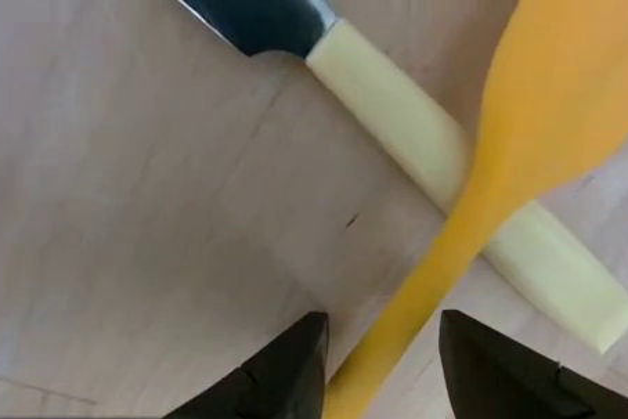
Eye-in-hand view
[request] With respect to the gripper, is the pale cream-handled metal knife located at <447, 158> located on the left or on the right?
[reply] right
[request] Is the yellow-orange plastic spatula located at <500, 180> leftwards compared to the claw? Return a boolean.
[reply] false
